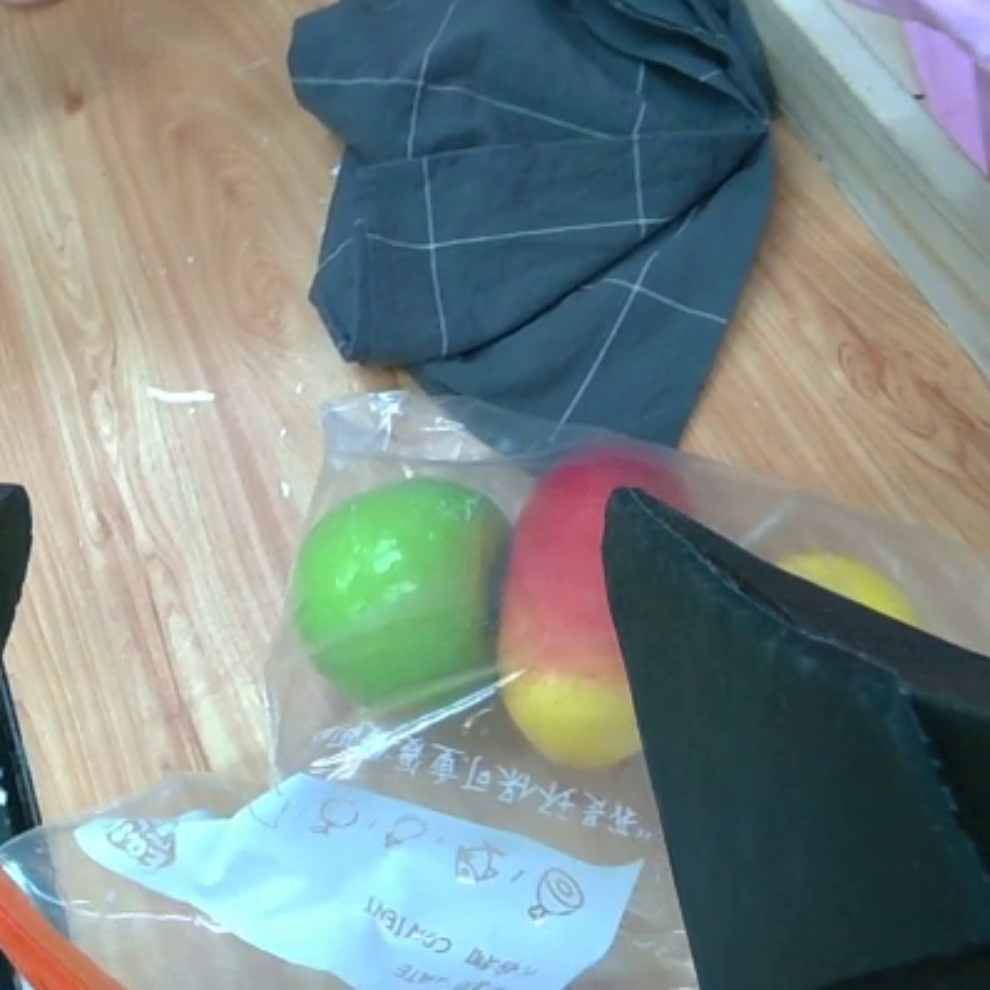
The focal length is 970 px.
[request] Going 15 centimeters along the direction the fingers point: short of the green fruit at [396, 573] still?
[reply] nope
[request] Is it the white label at [369, 889] or the yellow fruit at [578, 722] that's closer to the gripper fingers?
[reply] the white label
[request] For alignment with the green fruit at [396, 573], is a left correction of the hand required?
[reply] nope
